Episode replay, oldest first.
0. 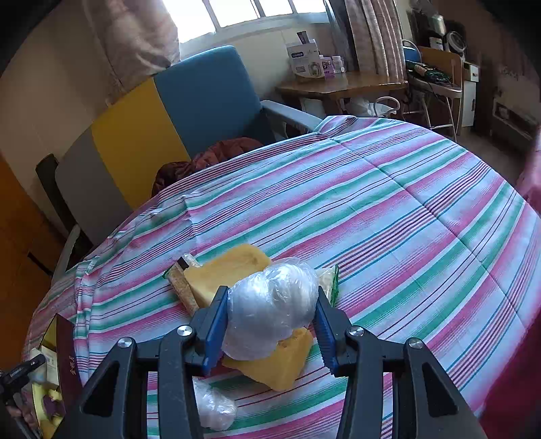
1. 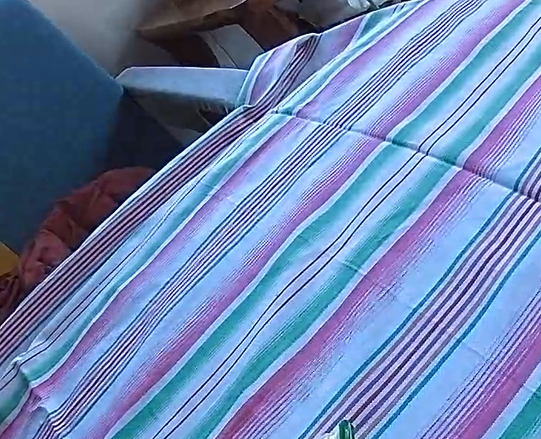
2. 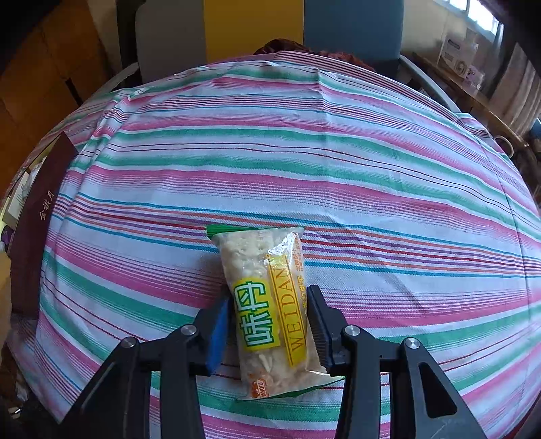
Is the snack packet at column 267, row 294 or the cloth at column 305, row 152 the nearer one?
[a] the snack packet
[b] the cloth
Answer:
a
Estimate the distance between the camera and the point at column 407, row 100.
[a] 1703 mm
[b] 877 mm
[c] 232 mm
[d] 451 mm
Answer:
c
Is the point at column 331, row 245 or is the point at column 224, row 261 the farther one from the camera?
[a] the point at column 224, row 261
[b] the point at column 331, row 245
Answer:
b
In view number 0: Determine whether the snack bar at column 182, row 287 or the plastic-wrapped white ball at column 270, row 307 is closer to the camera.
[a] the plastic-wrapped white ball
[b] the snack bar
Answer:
a
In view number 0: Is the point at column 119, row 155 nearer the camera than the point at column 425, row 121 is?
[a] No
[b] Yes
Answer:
b
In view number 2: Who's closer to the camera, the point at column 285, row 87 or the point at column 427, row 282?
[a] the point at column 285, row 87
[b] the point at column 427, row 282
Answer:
b
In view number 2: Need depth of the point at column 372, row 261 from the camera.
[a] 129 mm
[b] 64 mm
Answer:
a
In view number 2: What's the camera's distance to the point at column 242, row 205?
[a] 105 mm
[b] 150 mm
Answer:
b
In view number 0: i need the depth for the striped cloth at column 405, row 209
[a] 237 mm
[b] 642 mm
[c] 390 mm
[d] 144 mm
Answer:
a
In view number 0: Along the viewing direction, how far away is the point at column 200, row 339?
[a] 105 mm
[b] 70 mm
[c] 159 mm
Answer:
b
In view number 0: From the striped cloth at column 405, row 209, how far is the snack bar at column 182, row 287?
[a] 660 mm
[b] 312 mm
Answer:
b
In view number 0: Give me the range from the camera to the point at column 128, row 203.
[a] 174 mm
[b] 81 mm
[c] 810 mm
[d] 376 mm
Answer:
c
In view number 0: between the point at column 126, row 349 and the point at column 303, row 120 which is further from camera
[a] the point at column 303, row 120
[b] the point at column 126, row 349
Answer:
a
